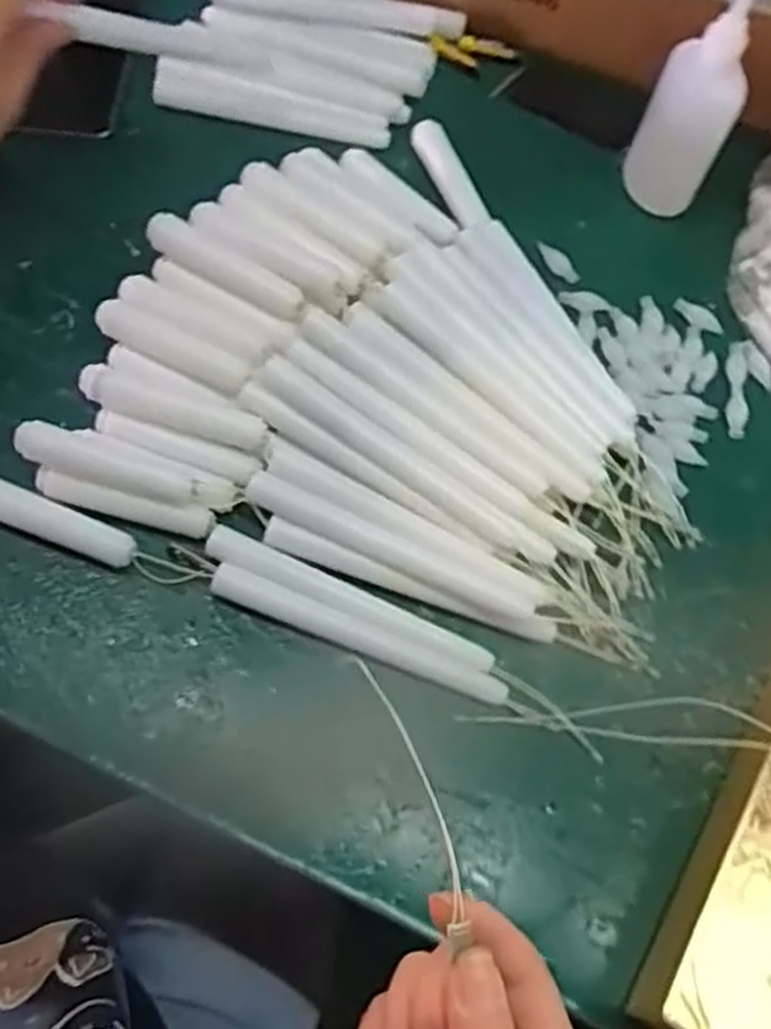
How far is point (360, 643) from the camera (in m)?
0.43
